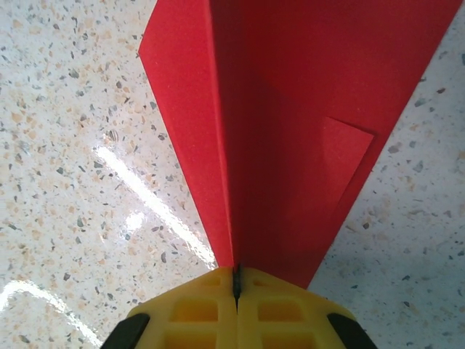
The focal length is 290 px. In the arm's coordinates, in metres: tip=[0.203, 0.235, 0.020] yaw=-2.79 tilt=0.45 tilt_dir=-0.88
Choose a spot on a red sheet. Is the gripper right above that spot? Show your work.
Red sheet: pixel (277, 92)
Going straight down, the gripper lands at: (242, 271)
Error right in the image ≈ 0.014 m
Error up in the image ≈ 0.063 m
Image right, in the arm's axes = (cos(yaw), sin(yaw)) = (cos(-2.79), sin(-2.79)) = (-0.939, -0.344)
Image up, in the arm's axes = (-sin(yaw), cos(yaw)) = (0.344, -0.939)
Move = error right × image right + error up × image up = 0.014 × (-0.939, -0.344) + 0.063 × (0.344, -0.939) = (0.009, -0.064) m
Goal = tip + move = (0.203, 0.235) + (0.009, -0.064) = (0.212, 0.171) m
Distance to move = √(0.009² + (-0.064)²) = 0.065 m
Lined up (within 0.02 m)? 0.065 ≥ 0.02, so no
